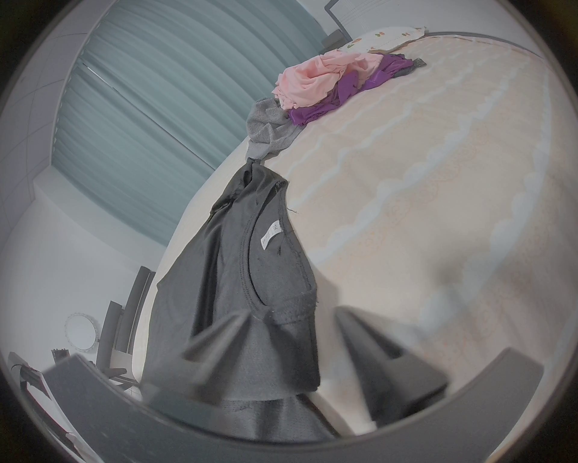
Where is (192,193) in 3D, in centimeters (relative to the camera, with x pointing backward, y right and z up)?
(-164.3, -114.0, 45.2)

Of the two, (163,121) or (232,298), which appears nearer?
(232,298)

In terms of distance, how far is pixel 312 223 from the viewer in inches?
5.58

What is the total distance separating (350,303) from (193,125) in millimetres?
1760

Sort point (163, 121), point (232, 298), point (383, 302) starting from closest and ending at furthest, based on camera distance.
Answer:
point (383, 302)
point (232, 298)
point (163, 121)

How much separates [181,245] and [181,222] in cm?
57.2

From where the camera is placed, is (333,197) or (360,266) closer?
(360,266)

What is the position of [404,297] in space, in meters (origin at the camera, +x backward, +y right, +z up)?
(-0.067, 0.062, -0.035)

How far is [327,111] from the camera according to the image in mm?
281

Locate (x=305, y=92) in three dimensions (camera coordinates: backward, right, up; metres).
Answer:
(-0.222, 0.030, 0.249)

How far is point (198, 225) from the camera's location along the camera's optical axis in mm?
462

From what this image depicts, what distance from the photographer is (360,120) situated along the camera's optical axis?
0.594ft

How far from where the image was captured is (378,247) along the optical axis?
0.091 m

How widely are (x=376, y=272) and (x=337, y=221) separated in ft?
0.175

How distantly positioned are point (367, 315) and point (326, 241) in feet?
0.204

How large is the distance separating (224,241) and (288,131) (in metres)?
0.263

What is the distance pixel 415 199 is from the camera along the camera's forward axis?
87 millimetres

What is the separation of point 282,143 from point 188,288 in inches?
13.32

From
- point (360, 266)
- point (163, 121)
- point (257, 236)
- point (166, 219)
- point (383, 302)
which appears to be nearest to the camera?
point (383, 302)

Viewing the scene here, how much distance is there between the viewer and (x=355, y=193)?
0.414ft

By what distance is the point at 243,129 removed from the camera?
1278 mm

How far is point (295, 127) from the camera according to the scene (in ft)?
1.009

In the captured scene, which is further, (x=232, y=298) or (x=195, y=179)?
(x=195, y=179)
